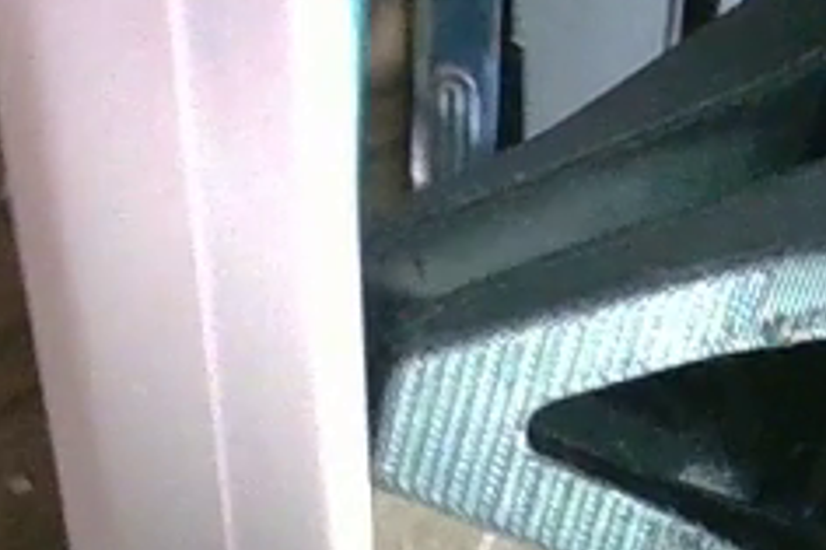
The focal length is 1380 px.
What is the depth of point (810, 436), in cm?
15.1
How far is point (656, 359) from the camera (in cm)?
11.9
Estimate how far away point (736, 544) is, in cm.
13.1
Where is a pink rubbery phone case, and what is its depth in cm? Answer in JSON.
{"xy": [169, 138], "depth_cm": 5.9}
